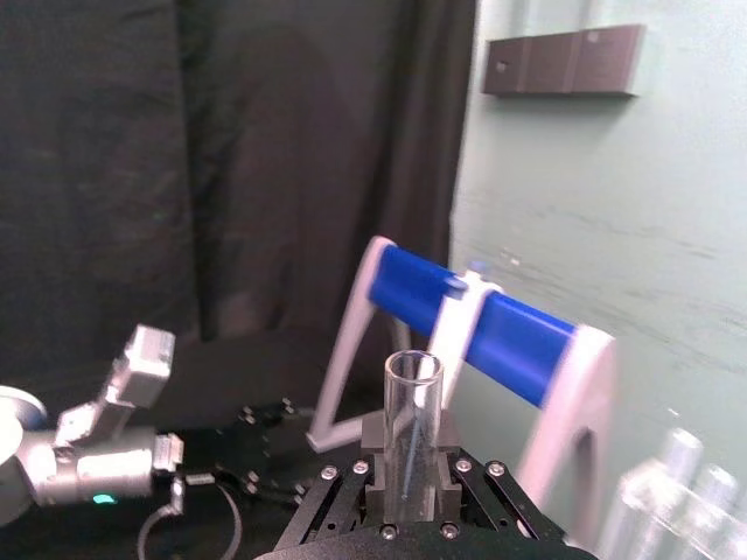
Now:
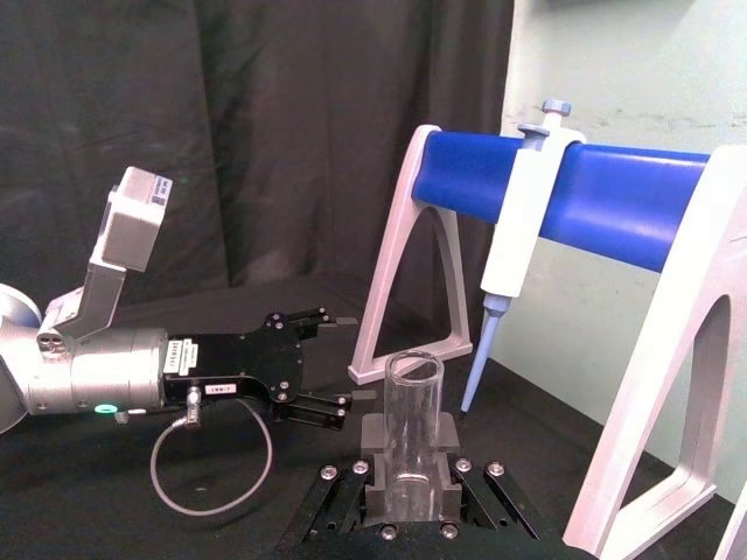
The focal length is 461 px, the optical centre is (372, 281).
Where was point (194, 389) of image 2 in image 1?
[178, 481]
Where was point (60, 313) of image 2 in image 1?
[72, 428]
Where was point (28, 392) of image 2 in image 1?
[40, 490]
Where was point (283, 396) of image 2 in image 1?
[251, 487]
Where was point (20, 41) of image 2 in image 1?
[22, 133]
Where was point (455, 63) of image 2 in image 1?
[415, 149]
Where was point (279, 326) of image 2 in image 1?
[250, 419]
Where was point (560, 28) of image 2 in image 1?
[507, 128]
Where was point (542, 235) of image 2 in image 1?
[465, 358]
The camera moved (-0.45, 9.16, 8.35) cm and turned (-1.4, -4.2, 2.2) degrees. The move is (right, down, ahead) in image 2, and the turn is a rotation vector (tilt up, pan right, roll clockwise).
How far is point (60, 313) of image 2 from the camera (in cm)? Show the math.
Same point in image 1: (72, 428)
Lens distortion: small
Without the rotation = (72, 428) rotated by (1.4, 4.2, -2.2) degrees = (125, 420)
Parallax in y = 420 - 313 = 107 px
Pixels from centre = 420 - 281 = 139 px
Depth = (focal length × move down - pixels from centre × move ahead) / parallax = (461 × 9.16 - 139 × 8.35) / 107 = (4222.76 - 1160.65) / 107 = 3062.11 / 107 = 28.6 cm
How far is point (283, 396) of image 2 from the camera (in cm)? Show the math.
Same point in image 1: (251, 487)
Lens distortion: small
Without the rotation = (251, 487) rotated by (1.4, 4.2, -2.2) degrees = (295, 474)
Parallax in y = 474 - 396 = 78 px
Pixels from centre = 474 - 281 = 193 px
Depth = (focal length × move down - pixels from centre × move ahead) / parallax = (461 × 9.16 - 193 × 8.35) / 78 = (4222.76 - 1611.55) / 78 = 2611.21 / 78 = 33.5 cm
